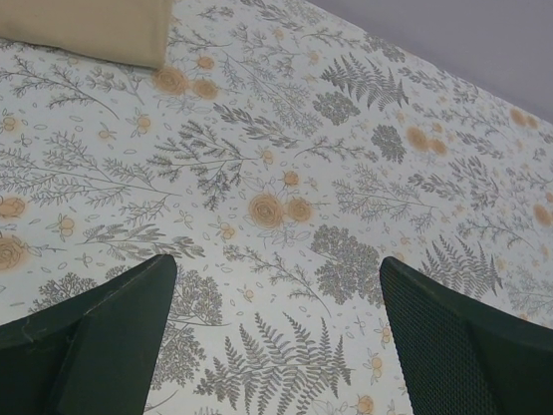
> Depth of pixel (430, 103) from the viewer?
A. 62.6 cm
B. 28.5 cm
A
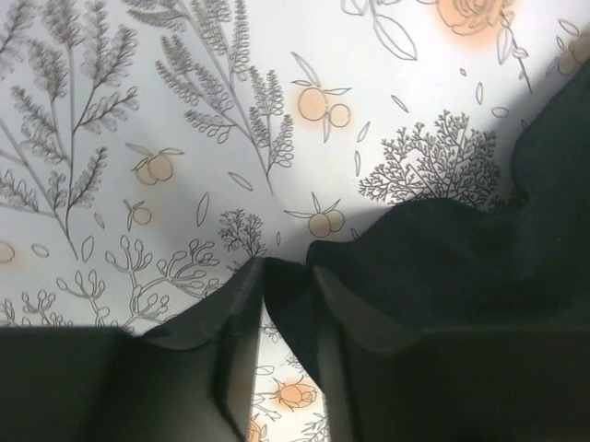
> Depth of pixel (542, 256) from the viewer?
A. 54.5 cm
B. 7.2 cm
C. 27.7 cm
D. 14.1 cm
D
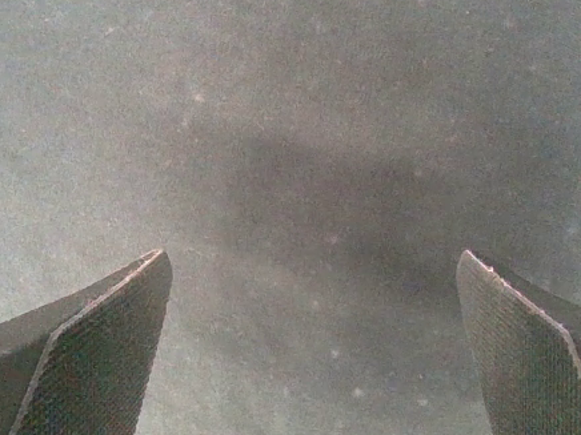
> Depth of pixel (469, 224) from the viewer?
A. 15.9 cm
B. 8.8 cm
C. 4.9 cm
A
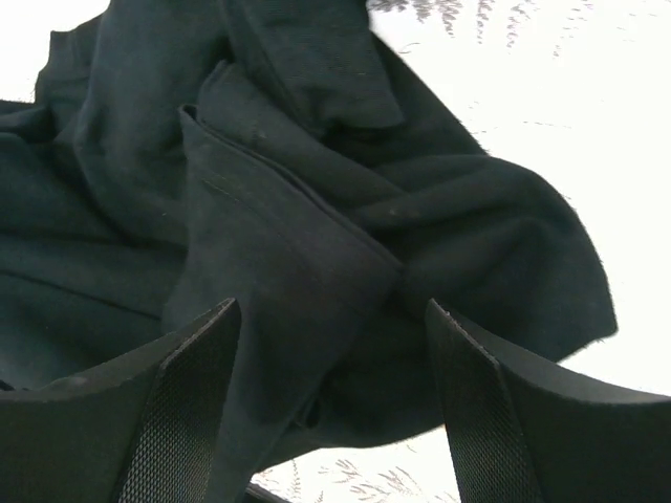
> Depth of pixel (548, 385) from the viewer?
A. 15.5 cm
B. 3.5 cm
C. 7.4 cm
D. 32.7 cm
C
